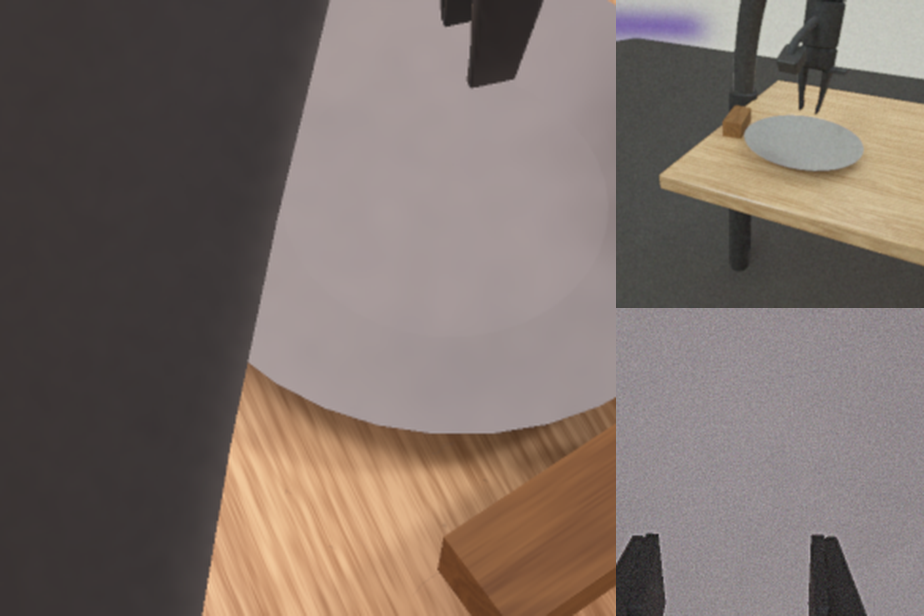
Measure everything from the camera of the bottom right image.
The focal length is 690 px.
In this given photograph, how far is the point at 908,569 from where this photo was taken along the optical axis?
239mm

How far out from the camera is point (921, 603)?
0.794ft

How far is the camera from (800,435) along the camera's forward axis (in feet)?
0.698

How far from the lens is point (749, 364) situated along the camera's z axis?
0.656 feet

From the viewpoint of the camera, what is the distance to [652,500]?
0.226 m
